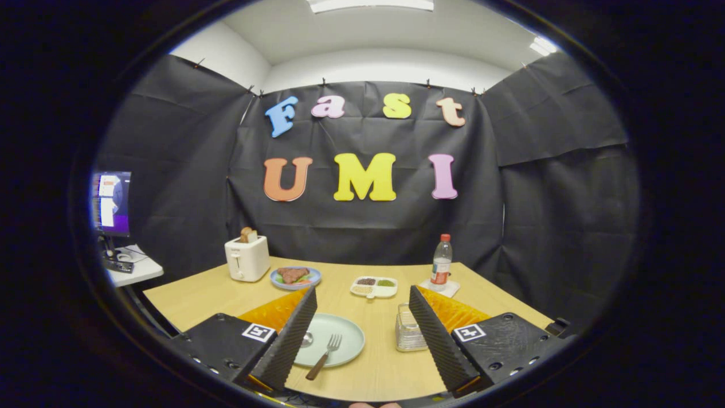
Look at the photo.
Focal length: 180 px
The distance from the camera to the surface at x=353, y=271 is 0.730 m.
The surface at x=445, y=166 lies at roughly 0.996 m from the camera.
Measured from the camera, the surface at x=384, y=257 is 0.977 m away.
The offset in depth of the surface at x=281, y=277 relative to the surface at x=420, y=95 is -0.513 m.
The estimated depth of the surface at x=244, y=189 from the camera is 0.984 m.
